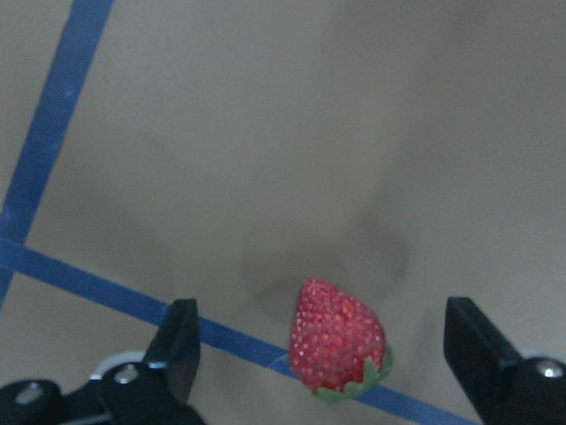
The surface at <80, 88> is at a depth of 12.9 cm.
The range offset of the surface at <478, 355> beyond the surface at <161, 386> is 2.0 cm.
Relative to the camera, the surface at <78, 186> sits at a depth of 13.8 cm.
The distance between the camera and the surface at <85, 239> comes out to 14.4 cm.
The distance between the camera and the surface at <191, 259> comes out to 14.8 cm.
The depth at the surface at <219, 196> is 14.1 cm.
